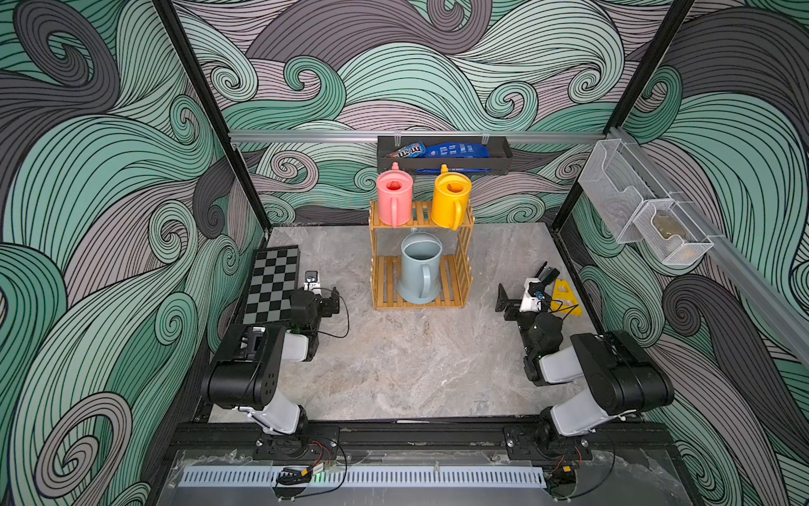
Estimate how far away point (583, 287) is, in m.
1.104
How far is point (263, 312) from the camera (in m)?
0.949
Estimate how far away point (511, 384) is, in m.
0.839
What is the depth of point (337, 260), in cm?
112.5
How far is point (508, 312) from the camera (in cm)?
81.7
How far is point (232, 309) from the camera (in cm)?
103.4
